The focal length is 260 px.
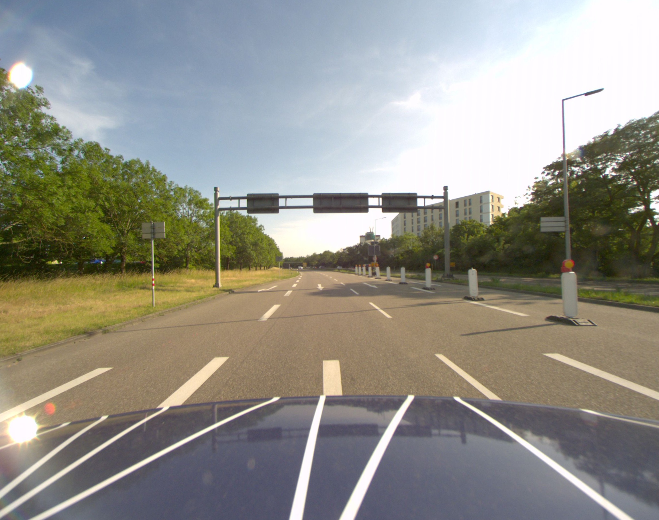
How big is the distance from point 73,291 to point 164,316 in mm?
7756

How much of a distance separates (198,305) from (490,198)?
8844 cm

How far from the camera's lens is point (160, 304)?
11.1m

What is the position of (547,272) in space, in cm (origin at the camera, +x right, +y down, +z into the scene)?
(2416, 141, 2956)

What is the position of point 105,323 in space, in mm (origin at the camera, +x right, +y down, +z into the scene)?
(-6845, 1928, 7727)

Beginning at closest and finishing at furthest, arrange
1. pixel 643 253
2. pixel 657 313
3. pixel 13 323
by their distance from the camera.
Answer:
pixel 657 313 < pixel 13 323 < pixel 643 253

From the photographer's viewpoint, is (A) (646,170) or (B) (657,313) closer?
(B) (657,313)

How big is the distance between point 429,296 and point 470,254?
33.3 metres

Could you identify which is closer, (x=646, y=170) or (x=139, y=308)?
(x=139, y=308)

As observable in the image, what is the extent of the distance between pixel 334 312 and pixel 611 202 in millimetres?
25144

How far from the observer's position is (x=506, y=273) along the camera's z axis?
3345 cm

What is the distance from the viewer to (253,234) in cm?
4822

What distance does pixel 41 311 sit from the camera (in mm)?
9478

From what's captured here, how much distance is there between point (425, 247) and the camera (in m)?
51.7

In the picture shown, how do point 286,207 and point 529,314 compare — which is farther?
point 286,207

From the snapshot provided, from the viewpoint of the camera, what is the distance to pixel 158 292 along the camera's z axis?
622 inches

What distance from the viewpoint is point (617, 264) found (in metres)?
25.3

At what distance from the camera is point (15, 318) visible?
8253mm

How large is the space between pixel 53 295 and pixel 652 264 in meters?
44.7

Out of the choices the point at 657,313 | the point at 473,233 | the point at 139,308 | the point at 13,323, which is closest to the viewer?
the point at 657,313

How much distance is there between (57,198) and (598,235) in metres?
33.6

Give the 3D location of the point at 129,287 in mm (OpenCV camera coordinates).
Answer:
(-12779, 1723, 16218)

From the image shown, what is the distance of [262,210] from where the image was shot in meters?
19.4
